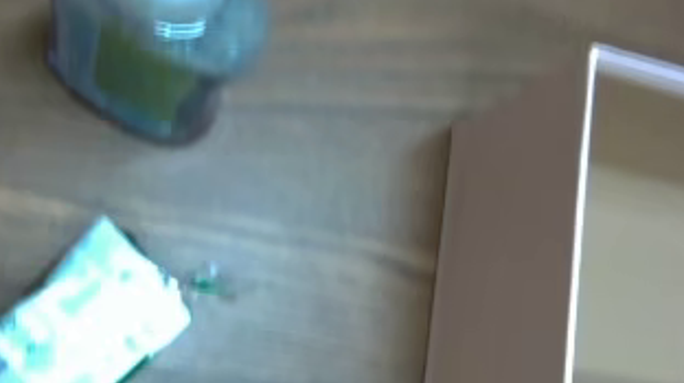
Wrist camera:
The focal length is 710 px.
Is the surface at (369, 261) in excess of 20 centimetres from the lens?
yes
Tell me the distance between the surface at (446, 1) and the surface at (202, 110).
I get 17.2 centimetres.
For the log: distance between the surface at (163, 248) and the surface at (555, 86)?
It comes to 18.1 centimetres.
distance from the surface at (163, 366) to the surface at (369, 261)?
Around 11.2 centimetres, point to point.
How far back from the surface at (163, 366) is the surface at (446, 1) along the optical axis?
It's 9.7 centimetres farther away.
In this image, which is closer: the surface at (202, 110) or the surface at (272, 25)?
The surface at (202, 110) is closest.
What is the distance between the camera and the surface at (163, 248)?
Around 31.6 centimetres.
